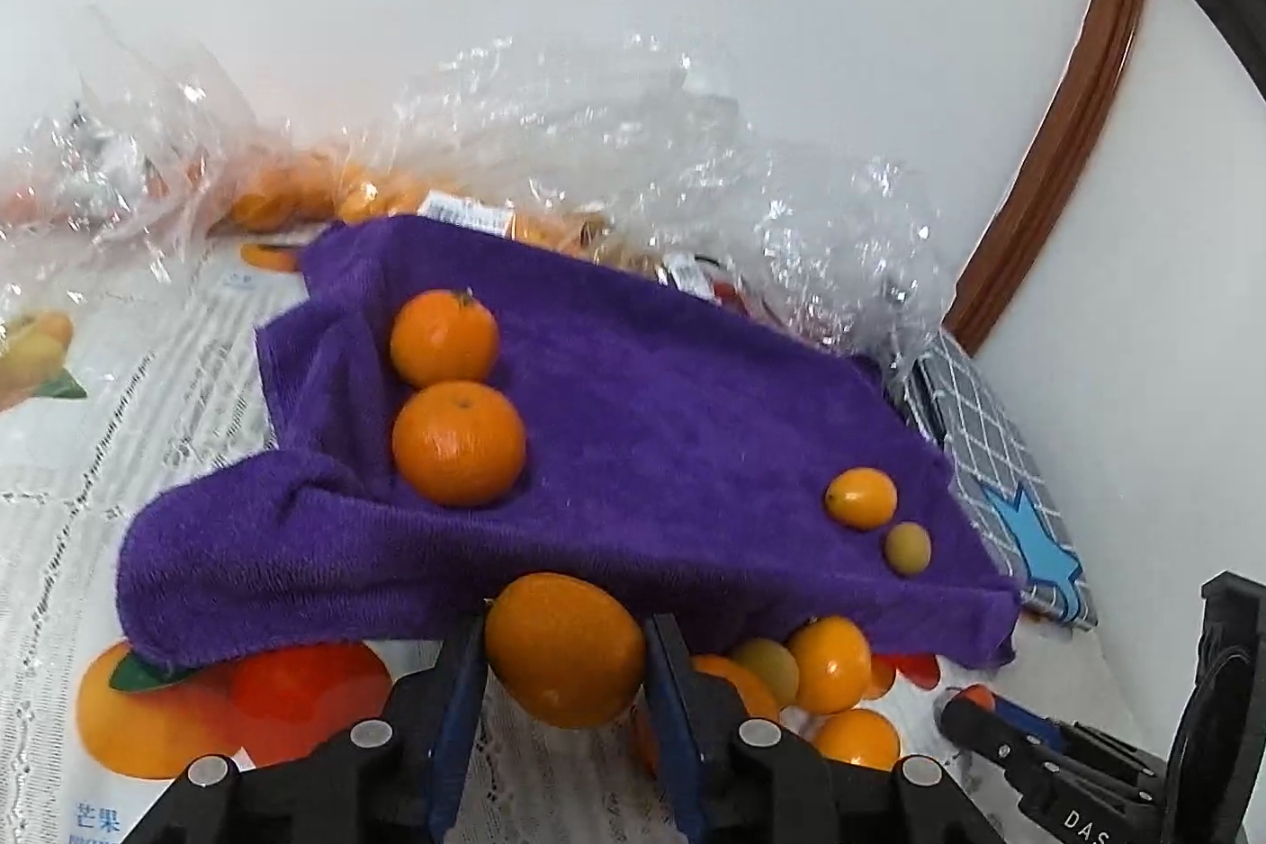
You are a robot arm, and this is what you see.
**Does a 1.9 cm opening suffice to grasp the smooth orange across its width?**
no

